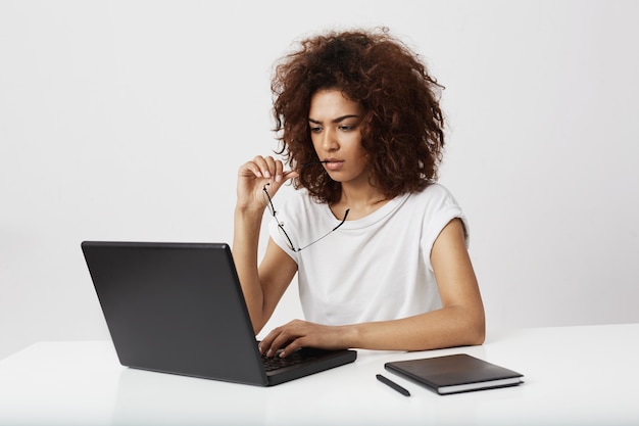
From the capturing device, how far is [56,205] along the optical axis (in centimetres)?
334

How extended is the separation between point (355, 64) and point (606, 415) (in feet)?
4.03

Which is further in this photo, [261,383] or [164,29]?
[164,29]

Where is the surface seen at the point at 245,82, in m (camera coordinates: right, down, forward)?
(-0.31, -0.54, 3.30)

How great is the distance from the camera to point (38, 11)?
3303 mm

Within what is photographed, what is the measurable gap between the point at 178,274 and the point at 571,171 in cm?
234

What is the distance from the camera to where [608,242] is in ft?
10.8

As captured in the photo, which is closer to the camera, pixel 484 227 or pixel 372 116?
pixel 372 116

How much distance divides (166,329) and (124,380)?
14 cm

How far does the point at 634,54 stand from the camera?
3.24 metres

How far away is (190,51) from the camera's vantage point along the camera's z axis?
3318 mm

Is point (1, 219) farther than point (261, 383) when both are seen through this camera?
Yes

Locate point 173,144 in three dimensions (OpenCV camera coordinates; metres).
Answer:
(-0.61, -0.28, 3.30)

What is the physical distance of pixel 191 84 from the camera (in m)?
3.31

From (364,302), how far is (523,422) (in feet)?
3.55

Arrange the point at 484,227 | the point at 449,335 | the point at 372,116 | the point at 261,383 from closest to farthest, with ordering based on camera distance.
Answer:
1. the point at 261,383
2. the point at 449,335
3. the point at 372,116
4. the point at 484,227

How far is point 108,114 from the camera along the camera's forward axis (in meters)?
3.31

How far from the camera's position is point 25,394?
136 centimetres

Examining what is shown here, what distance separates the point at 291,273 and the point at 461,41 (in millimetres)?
1460

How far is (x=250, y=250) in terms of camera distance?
6.71ft

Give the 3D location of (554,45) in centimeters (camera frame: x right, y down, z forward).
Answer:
(96, -68, 323)

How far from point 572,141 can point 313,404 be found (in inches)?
93.1

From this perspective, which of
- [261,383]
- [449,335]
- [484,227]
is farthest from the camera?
[484,227]
